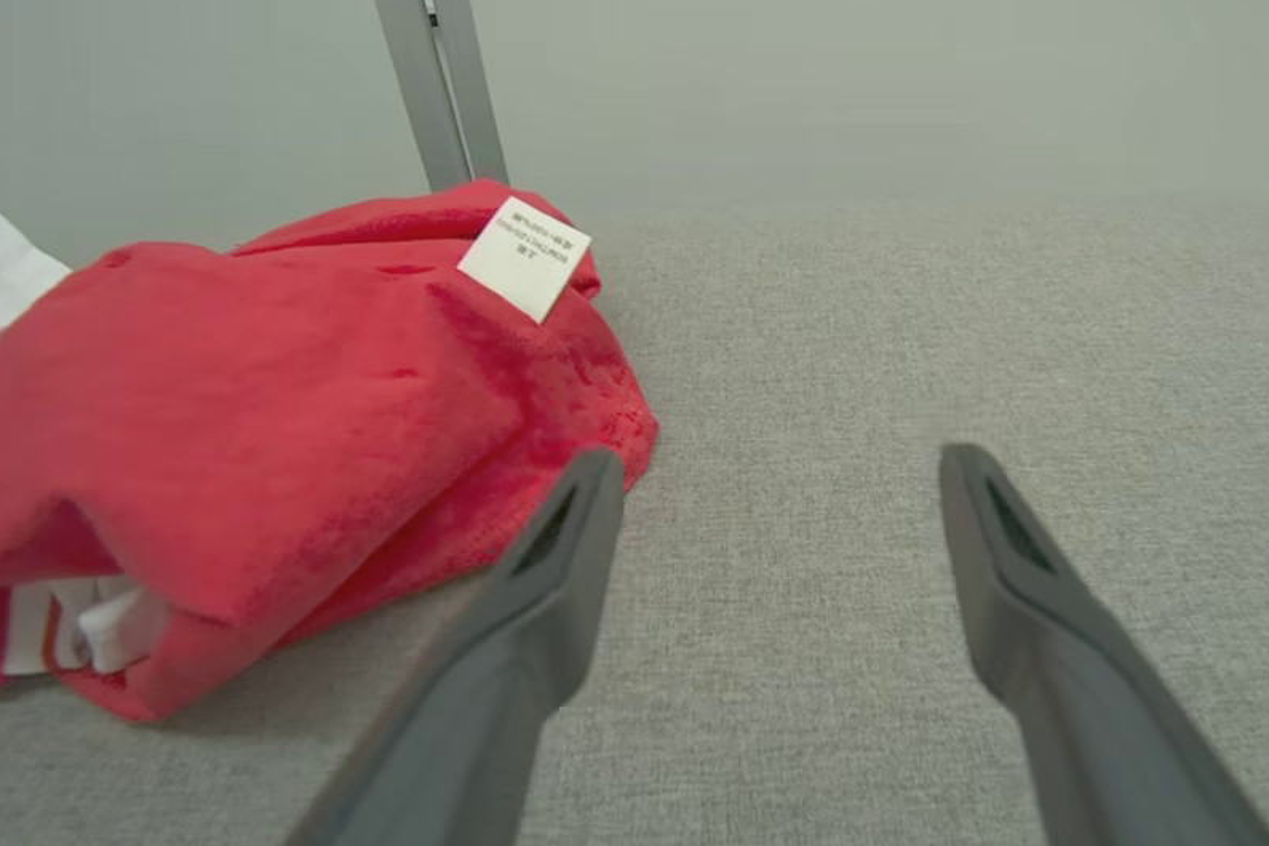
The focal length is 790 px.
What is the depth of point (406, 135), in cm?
70.6
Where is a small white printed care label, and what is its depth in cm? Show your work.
Position in the image: (528, 250)
Opposite edges: (483, 230), (566, 281)
Size in pixels = sqrt((566 - 483)**2 + (281 - 230)**2) = 97 px
Actual size ~ 2.6 cm
Distance from the camera = focal length * actual size / size in pixels = 790 * 2.6 / 97 = 21.2 cm
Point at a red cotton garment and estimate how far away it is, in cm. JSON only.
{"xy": [264, 430], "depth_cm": 16.8}
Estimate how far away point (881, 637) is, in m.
0.193
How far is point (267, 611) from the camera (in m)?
0.149
